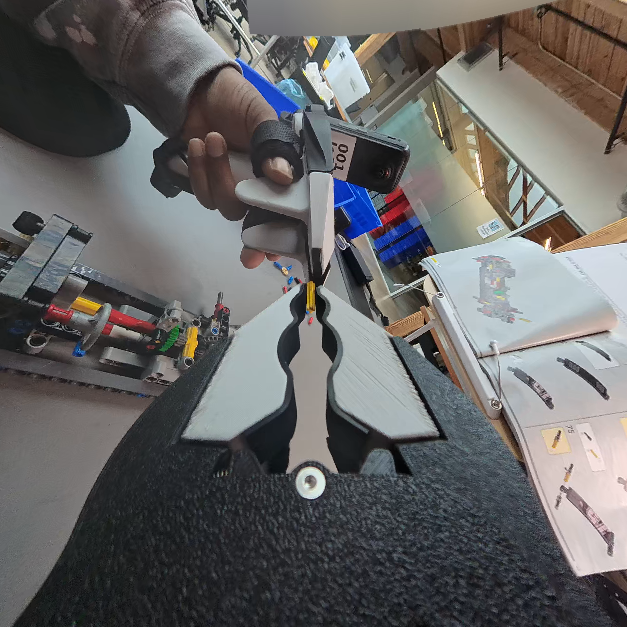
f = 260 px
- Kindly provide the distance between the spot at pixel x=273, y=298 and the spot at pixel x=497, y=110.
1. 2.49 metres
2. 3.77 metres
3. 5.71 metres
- 3
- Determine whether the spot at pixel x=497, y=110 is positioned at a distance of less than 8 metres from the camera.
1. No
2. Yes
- 2
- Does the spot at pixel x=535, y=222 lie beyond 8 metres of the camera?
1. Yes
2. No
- 2
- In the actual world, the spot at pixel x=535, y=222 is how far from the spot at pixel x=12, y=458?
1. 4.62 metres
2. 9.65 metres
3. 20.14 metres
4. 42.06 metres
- 1
